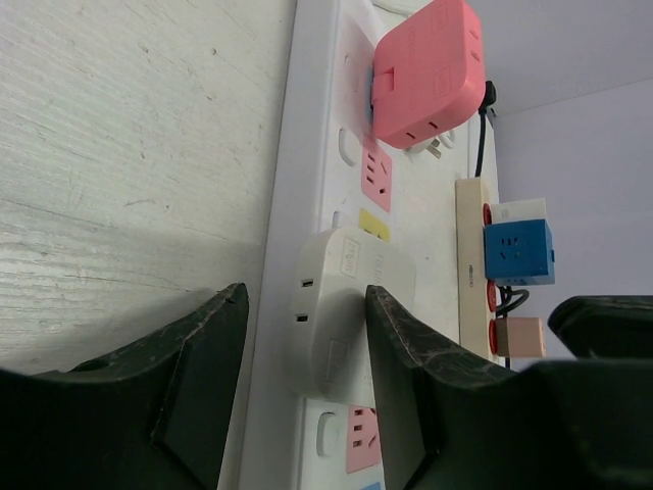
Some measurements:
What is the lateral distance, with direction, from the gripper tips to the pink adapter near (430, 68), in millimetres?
right 56 millimetres
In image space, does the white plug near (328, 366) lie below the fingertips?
yes
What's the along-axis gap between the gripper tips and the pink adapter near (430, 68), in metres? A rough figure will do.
approx. 0.10 metres
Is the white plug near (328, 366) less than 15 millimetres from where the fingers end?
no
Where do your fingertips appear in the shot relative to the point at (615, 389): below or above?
above
